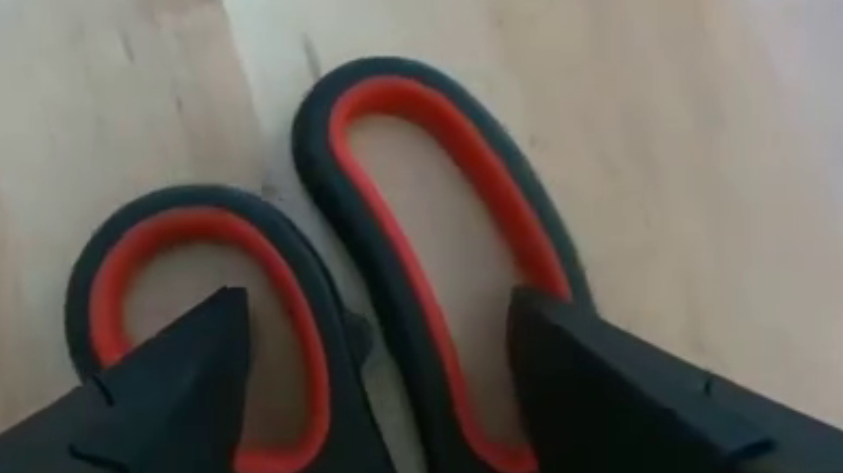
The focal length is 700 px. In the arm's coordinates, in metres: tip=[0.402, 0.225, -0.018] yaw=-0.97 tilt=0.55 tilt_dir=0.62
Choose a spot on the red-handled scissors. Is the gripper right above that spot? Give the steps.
Red-handled scissors: pixel (375, 253)
Where the gripper would land: (398, 330)
Error right in the picture ≈ -0.005 m
Error up in the picture ≈ 0.011 m
Picture right, in the arm's axes = (cos(yaw), sin(yaw)) = (cos(-0.97), sin(-0.97)) = (0.565, -0.825)
Picture up, in the arm's axes = (-sin(yaw), cos(yaw)) = (0.825, 0.565)
Move = error right · picture right + error up · picture up = -0.005 · (0.565, -0.825) + 0.011 · (0.825, 0.565) = (0.006, 0.010) m
Goal = tip + move = (0.402, 0.225) + (0.006, 0.010) = (0.408, 0.235) m
Length of the move = √(0.006² + 0.010²) = 0.012 m
Lined up (within 0.02 m)? 0.012 < 0.02, so yes
